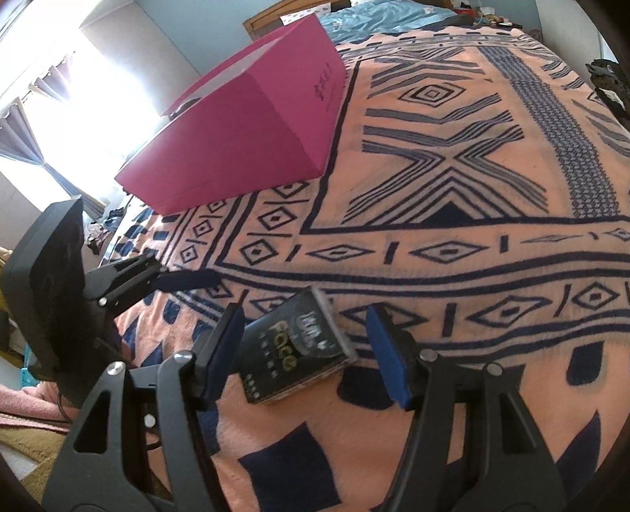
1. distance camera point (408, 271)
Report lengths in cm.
About 13 cm.
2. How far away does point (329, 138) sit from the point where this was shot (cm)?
About 21 cm.
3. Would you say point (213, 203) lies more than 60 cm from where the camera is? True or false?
False.
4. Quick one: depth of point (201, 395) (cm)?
About 7 cm.
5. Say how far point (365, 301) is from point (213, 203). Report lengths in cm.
About 21 cm.
